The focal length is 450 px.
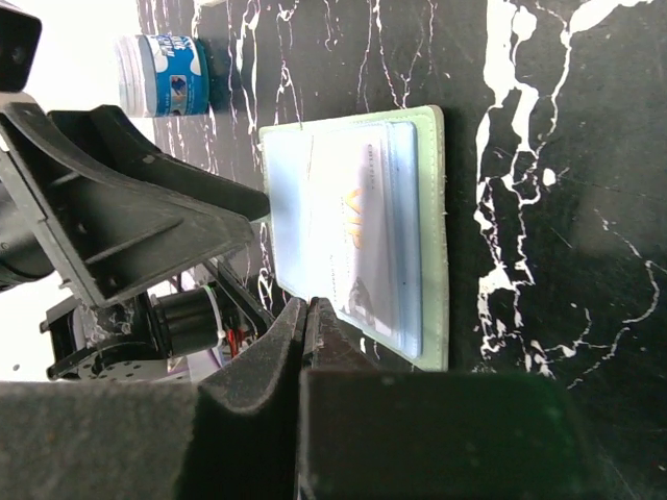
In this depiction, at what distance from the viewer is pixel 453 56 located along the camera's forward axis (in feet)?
0.492

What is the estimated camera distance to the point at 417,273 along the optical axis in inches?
6.82

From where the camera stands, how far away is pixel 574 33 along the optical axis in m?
0.115

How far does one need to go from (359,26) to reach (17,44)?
17.7 cm

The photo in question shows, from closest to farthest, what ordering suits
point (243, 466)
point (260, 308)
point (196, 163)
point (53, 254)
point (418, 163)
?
point (243, 466), point (418, 163), point (53, 254), point (260, 308), point (196, 163)

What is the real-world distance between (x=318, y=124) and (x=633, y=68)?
14.1cm

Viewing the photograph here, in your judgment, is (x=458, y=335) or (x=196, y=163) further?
(x=196, y=163)

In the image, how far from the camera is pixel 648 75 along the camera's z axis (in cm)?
10.3

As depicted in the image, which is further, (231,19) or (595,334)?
(231,19)

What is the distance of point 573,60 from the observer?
11.7 centimetres

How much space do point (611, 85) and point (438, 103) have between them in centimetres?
6.0

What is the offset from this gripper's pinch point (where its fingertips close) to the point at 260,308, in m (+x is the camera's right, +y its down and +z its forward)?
(-0.053, 0.030, 0.230)

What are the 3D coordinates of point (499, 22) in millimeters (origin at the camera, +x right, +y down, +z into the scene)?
(49, -67, 133)

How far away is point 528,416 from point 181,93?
1.274ft

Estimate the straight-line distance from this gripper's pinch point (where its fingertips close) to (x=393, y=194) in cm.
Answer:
5.7

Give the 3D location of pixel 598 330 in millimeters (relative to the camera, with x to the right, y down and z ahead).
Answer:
(73, 22, 124)

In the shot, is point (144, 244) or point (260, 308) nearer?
point (144, 244)

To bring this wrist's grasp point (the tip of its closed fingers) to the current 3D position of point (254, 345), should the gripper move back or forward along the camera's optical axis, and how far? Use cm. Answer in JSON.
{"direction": "back", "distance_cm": 4.8}

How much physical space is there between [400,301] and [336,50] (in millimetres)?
118

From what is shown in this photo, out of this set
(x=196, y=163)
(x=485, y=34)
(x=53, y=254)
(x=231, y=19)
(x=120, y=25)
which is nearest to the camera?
(x=485, y=34)

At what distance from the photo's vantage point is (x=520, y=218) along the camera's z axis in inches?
5.48

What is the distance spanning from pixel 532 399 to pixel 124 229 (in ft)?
0.733

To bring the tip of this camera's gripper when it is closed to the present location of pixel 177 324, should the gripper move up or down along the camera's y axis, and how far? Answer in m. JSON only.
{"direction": "down", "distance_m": 0.049}

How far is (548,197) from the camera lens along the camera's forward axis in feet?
0.426

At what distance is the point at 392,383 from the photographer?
3.3 cm

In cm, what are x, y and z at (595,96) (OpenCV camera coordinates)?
(6.6, -3.9, 11.3)

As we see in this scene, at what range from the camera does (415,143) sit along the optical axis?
0.161m
